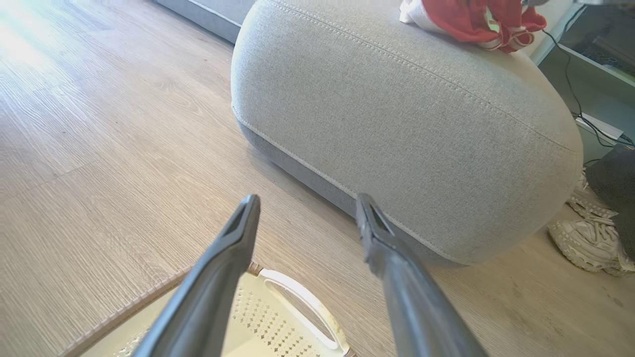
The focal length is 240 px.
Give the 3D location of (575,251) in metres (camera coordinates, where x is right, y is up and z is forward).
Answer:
(0.730, -0.229, 0.640)

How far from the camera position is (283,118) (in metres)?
0.424

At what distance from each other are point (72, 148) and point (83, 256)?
0.248 metres

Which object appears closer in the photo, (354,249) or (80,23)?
(354,249)

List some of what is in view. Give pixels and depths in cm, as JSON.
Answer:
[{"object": "grey seat", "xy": [397, 124], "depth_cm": 33.1}]

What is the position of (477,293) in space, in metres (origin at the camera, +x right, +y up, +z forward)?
(0.342, -0.260, 0.495)

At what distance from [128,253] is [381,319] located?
0.427m

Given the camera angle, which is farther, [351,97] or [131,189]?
[131,189]

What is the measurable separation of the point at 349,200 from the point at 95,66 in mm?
794

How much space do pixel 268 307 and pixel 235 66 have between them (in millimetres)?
394

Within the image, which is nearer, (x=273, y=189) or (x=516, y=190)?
(x=516, y=190)

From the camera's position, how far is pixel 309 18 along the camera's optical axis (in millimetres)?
349

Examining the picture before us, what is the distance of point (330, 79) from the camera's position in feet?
1.151

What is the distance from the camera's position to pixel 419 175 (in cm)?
34.6

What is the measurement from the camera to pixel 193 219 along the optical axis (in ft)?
1.446

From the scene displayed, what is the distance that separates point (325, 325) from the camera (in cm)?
24.2

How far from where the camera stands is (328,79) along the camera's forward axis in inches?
13.87

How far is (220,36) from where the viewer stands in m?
0.981
